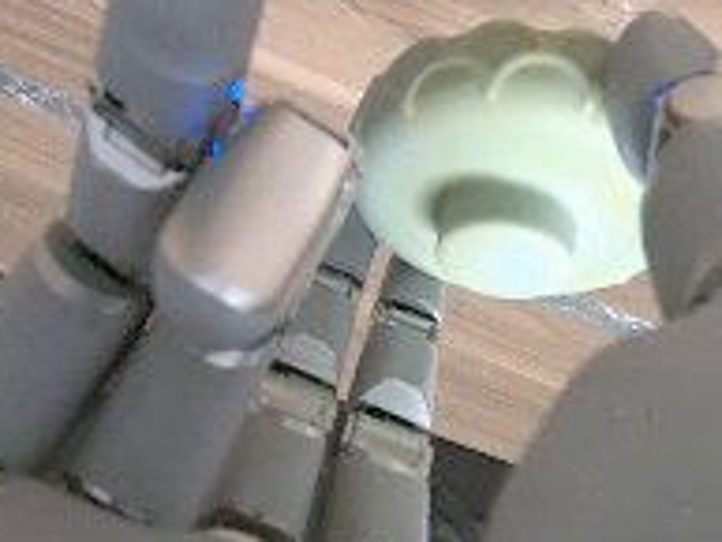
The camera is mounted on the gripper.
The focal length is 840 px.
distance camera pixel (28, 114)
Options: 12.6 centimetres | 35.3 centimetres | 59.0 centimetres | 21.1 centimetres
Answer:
35.3 centimetres
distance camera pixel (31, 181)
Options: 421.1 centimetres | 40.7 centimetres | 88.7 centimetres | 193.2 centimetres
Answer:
40.7 centimetres
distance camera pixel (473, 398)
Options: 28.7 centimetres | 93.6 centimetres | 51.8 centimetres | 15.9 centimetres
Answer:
51.8 centimetres
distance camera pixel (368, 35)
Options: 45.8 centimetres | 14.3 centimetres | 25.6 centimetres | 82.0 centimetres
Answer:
25.6 centimetres
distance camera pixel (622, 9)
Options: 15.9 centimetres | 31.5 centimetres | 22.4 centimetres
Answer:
22.4 centimetres
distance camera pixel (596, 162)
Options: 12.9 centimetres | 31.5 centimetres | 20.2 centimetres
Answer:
12.9 centimetres
